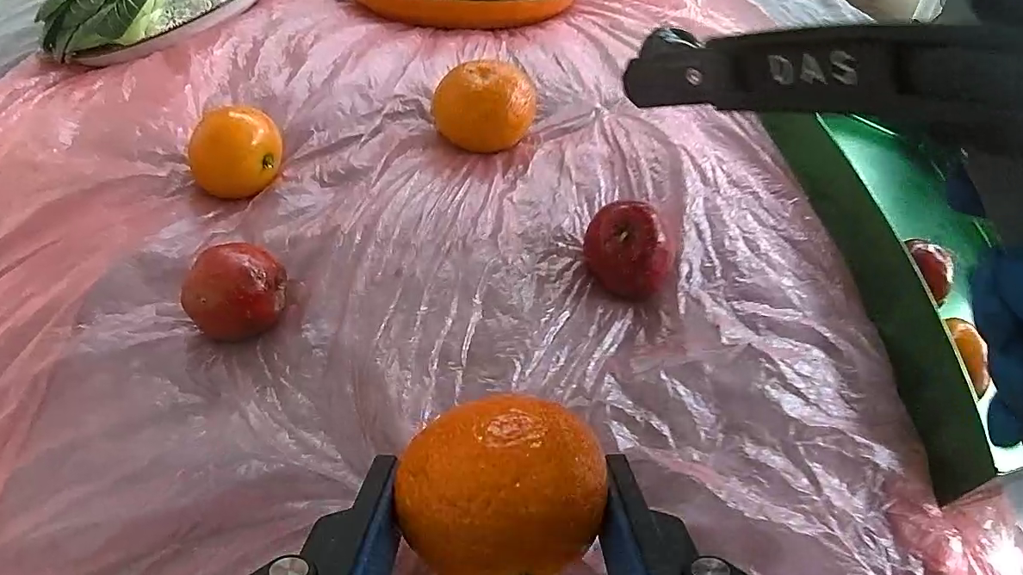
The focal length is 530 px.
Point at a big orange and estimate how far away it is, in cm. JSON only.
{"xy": [499, 491], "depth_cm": 9.1}
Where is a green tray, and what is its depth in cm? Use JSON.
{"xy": [848, 181], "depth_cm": 20.6}
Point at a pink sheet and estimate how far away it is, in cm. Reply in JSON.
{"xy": [54, 445], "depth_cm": 11.4}
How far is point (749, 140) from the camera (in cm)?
23.8
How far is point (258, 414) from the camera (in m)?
0.136
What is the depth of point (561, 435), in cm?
9.8
